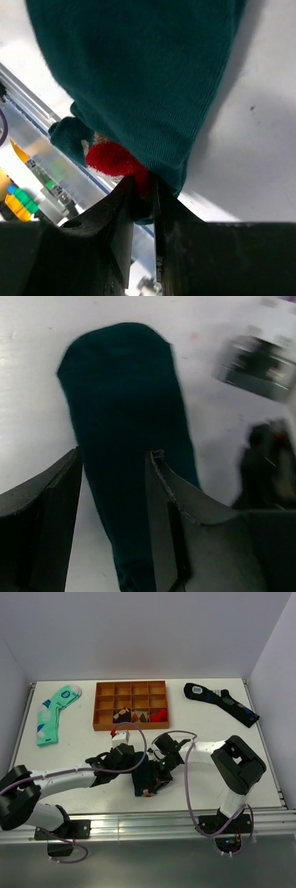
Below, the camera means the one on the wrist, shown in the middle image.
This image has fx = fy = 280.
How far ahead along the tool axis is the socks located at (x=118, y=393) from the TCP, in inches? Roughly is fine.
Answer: 2
